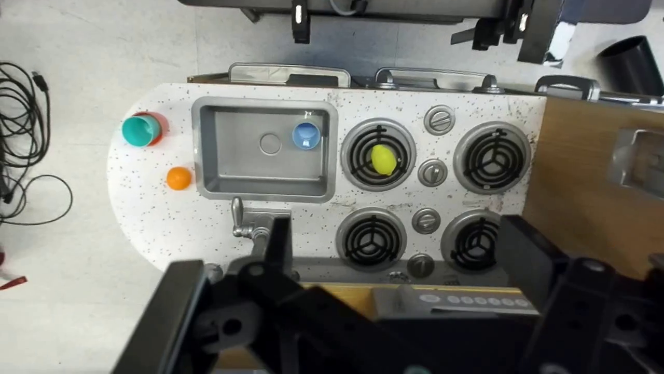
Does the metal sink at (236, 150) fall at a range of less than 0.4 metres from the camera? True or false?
false
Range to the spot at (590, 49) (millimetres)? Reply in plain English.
In camera coordinates, the spot at (590, 49) has a depth of 1132 millimetres.
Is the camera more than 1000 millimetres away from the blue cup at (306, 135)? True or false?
false
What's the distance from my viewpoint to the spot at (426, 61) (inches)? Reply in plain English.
The depth of the spot at (426, 61) is 45 inches.
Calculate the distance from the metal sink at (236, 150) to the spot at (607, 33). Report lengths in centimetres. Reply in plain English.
Measured in 3D, the distance from the metal sink at (236, 150) to the spot at (607, 33) is 113 centimetres.
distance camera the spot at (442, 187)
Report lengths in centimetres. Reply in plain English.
From where the picture was taken, the spot at (442, 187) is about 69 centimetres away.
